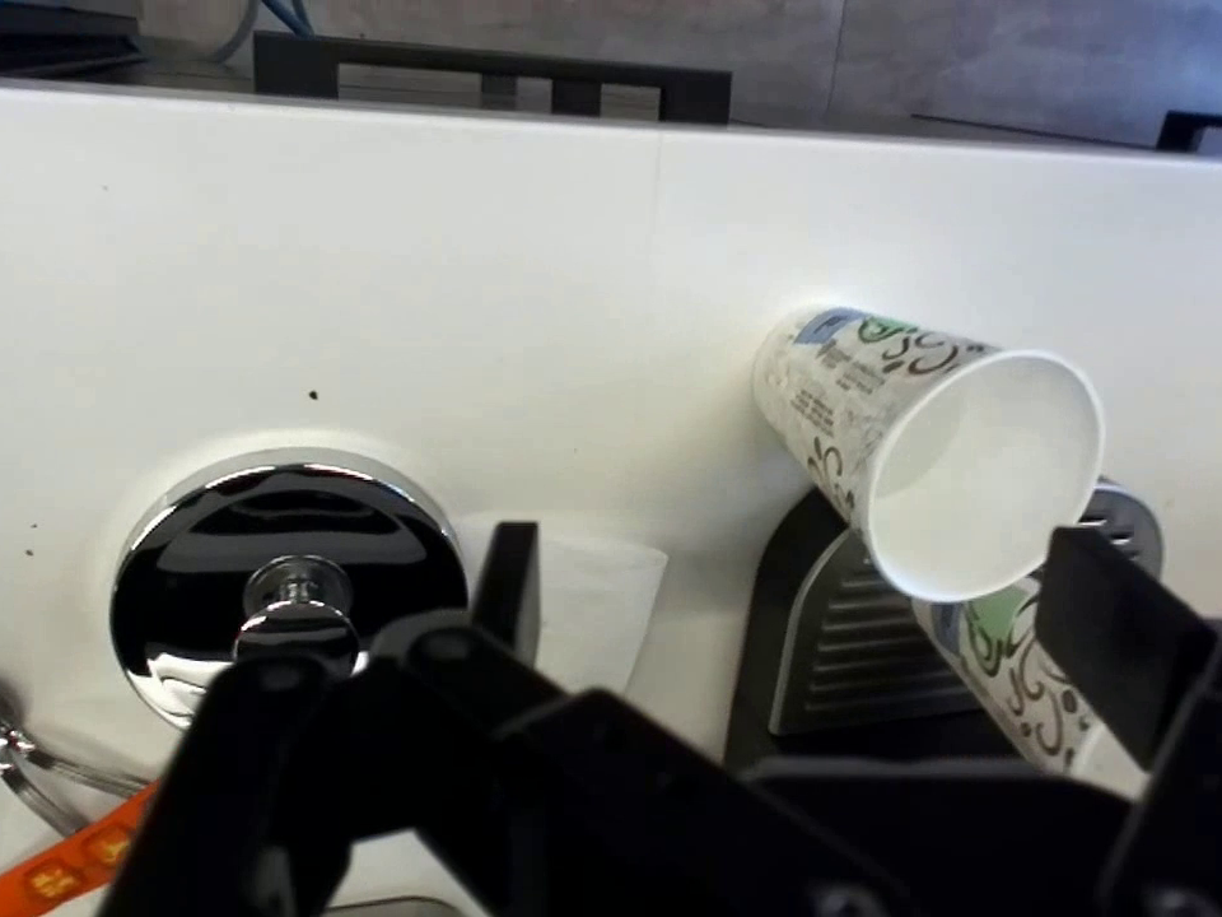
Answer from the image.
<question>Any idea how wide the cup near [941, 428] is, in mm? Digits only.</question>
<answer>107</answer>
